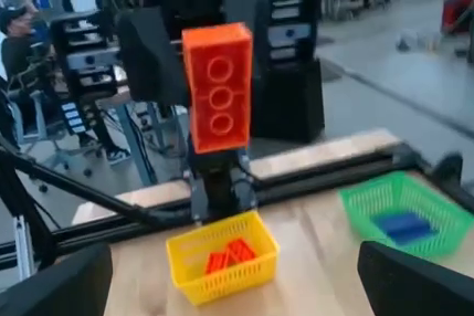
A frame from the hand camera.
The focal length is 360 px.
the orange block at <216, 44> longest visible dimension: 0.069 meters
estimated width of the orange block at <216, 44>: 0.032 meters
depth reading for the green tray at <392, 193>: 0.585 meters
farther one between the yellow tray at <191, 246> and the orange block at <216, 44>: The yellow tray
